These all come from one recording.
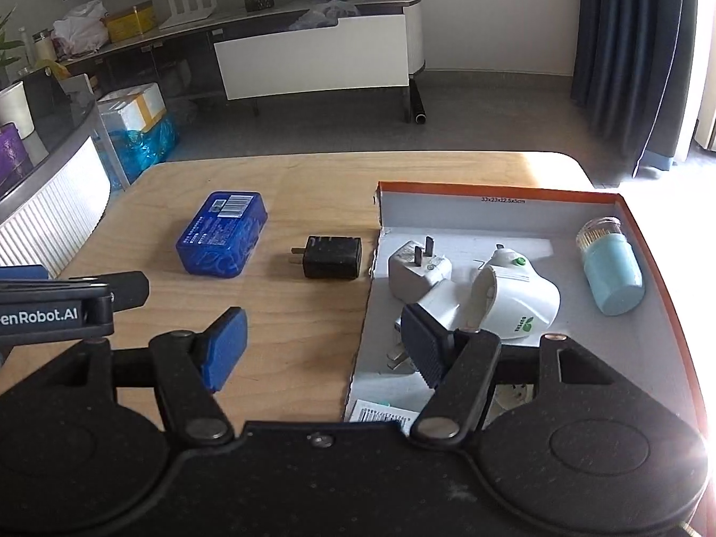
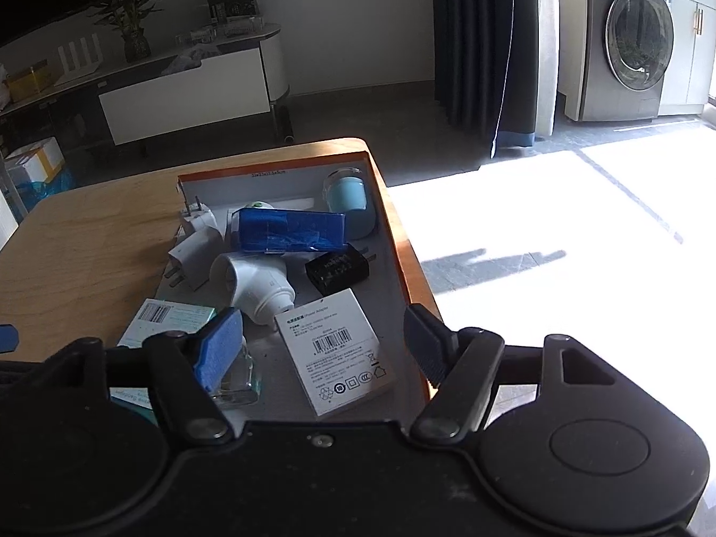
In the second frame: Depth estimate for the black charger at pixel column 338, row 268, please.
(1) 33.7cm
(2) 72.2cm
(1) 33.7cm
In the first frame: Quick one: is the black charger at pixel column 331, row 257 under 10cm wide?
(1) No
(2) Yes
(2) Yes
